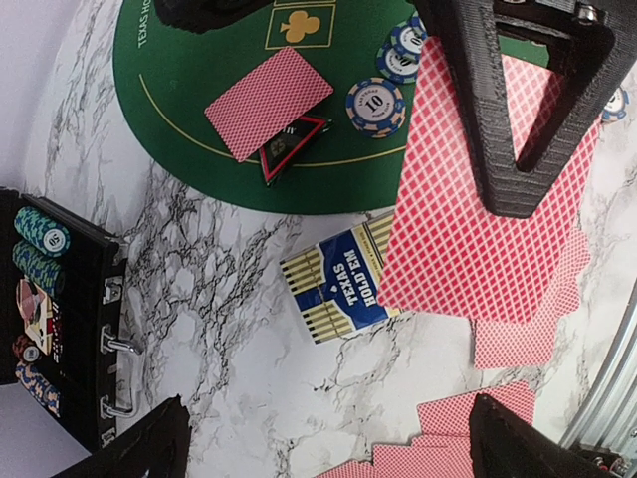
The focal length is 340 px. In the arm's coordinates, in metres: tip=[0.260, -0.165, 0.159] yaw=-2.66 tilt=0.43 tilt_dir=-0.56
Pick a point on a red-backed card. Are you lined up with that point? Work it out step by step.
Red-backed card: pixel (284, 87)
Spot straight below the gripper: (372, 312)
Offset right in the image ≈ -0.064 m
Offset up in the image ≈ 0.164 m
Image right, in the arm's axes = (cos(yaw), sin(yaw)) = (cos(-2.66), sin(-2.66)) = (-0.886, -0.463)
Image up, in the arm's axes = (-sin(yaw), cos(yaw)) = (0.463, -0.886)
Move = offset right × image right + offset up × image up = -0.064 × (-0.886, -0.463) + 0.164 × (0.463, -0.886) = (0.133, -0.116) m
Target = tip + move = (0.260, -0.165) + (0.133, -0.116) = (0.393, -0.281) m
Length of the move = √(0.133² + (-0.116)²) = 0.176 m
Lined up (within 0.02 m)? 0.176 ≥ 0.02, so no
